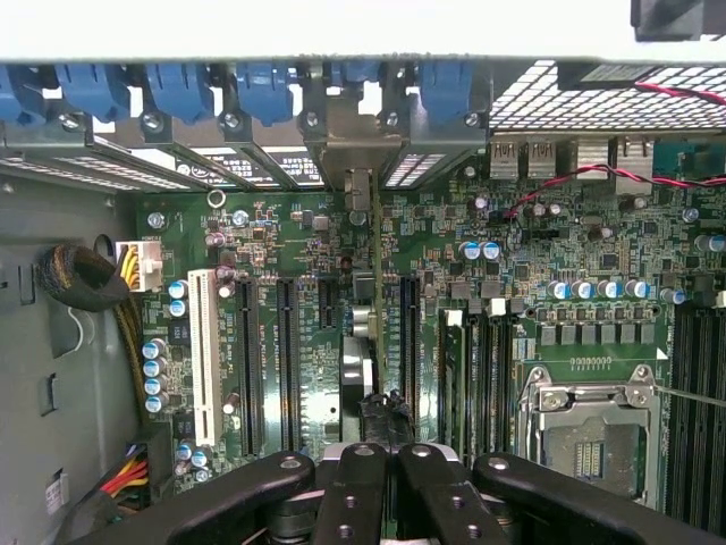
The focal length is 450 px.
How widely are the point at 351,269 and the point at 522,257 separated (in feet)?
0.286

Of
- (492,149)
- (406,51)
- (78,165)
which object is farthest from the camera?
(492,149)

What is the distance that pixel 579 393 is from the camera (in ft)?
0.751

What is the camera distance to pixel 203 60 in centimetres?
7.3

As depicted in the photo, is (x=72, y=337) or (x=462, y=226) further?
(x=462, y=226)

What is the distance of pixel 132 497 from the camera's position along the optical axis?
8.00 inches

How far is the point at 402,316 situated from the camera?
22.6 centimetres

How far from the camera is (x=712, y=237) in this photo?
22.2 centimetres

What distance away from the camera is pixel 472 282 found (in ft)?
0.744

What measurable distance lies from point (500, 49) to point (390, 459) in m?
0.094

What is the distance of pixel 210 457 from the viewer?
0.751ft

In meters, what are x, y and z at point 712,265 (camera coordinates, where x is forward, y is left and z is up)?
(0.230, -0.182, 0.007)

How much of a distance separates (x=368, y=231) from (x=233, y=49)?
154mm

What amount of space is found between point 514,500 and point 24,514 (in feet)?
0.545

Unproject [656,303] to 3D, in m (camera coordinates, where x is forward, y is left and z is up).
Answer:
(0.230, -0.153, -0.014)

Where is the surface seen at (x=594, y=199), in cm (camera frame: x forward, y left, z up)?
(22.5, -11.8, 4.0)

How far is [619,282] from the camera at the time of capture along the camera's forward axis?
229 millimetres

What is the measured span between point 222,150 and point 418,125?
0.186ft

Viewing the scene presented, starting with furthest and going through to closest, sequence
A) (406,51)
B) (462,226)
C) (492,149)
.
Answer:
(462,226) > (492,149) > (406,51)

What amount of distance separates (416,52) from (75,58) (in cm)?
5.6

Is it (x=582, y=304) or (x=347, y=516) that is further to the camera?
(x=582, y=304)

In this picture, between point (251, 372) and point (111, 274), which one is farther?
point (251, 372)

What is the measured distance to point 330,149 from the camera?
12.2 cm
